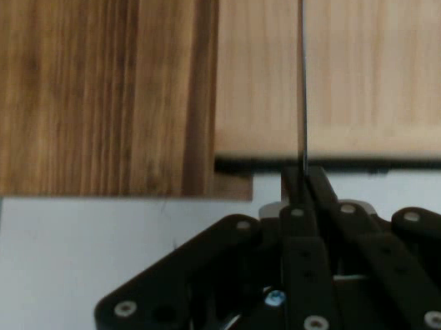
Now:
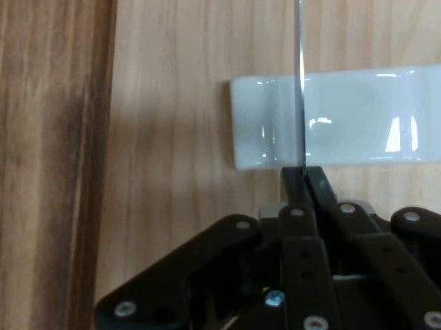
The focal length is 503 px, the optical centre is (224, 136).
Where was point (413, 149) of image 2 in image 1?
out of view
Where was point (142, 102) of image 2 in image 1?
out of view
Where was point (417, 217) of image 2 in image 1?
on the gripper
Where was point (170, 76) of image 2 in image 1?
out of view
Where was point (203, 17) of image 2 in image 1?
out of view
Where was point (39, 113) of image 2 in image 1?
out of view
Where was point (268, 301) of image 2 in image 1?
on the gripper
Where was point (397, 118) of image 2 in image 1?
out of view
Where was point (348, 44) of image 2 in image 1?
out of view
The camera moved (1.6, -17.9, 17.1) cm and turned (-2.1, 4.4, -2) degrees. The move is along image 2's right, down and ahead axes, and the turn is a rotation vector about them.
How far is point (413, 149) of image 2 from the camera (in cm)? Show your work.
In image 1: out of view, so can't triangulate
Depth by eye ≈ 21.6 cm
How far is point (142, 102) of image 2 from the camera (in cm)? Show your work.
In image 1: out of view, so can't triangulate
Depth by eye ≈ 25.1 cm
